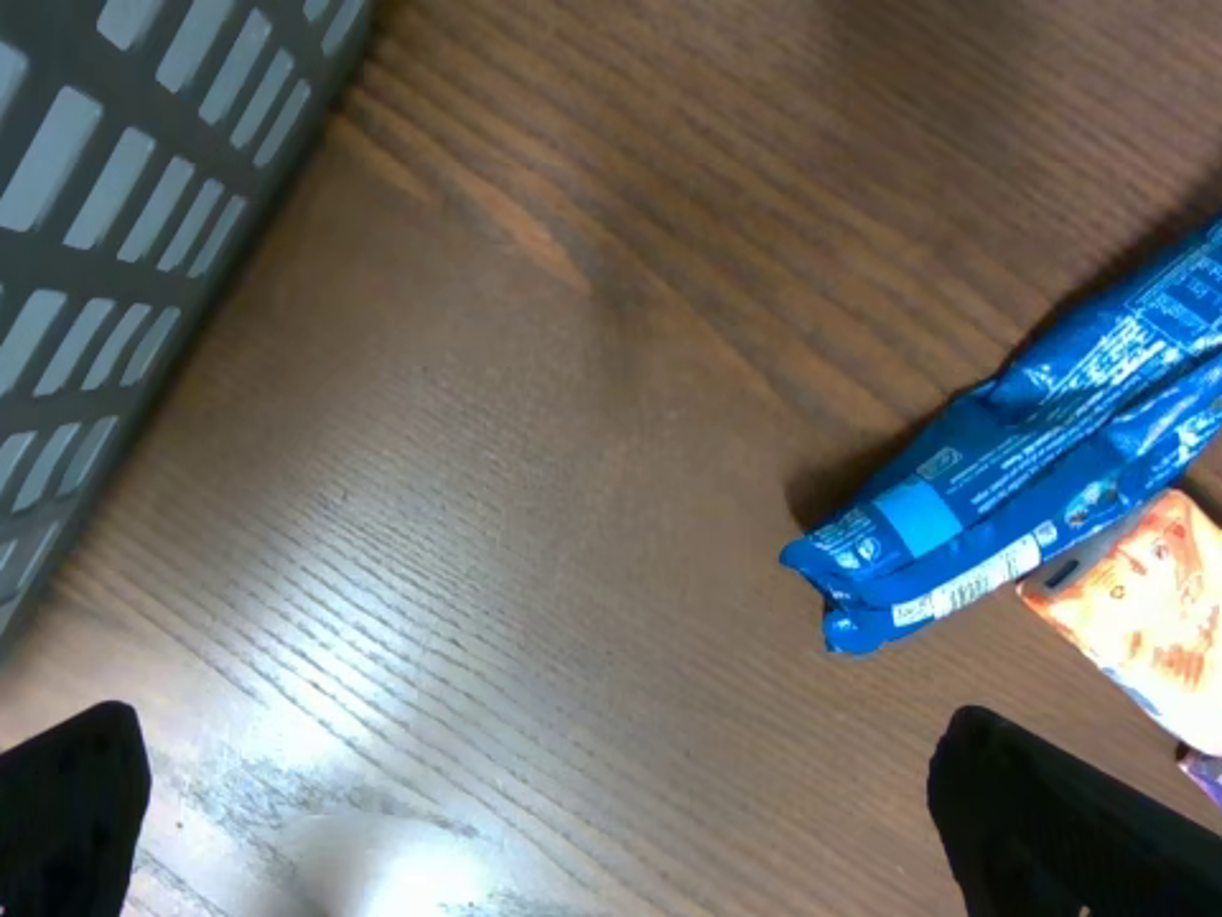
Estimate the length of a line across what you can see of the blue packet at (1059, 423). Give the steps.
True size ≈ 5.6 cm
Endpoints: (1013, 361), (1124, 510)
Size in the image = sqrt((1124 - 1013)^2 + (510 - 361)^2) = 186 px
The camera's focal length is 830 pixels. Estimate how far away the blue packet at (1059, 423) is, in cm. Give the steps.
Depth = focal length * true size / size in the image = 830 * 5.6 / 186 = 25.0 cm
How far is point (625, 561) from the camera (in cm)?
28.6
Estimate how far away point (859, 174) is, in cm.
27.4
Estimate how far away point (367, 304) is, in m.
0.283
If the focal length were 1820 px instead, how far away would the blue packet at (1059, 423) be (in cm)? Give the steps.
Depth = focal length * true size / size in the image = 1820 * 5.6 / 186 = 54.8 cm
